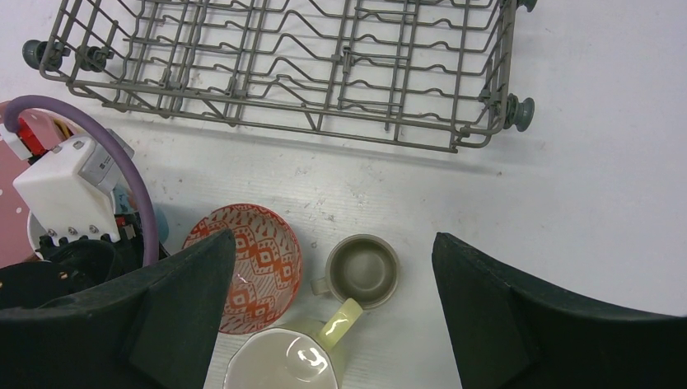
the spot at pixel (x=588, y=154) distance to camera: 37 cm
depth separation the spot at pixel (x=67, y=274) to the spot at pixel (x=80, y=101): 24 cm
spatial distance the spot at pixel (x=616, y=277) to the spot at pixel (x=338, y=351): 28 cm
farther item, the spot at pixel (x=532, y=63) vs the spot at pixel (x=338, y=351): The spot at pixel (x=532, y=63)
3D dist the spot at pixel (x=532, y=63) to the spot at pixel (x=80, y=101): 54 cm
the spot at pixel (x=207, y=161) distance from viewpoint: 41 cm
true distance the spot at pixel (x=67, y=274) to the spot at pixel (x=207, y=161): 22 cm
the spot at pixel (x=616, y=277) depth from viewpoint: 35 cm
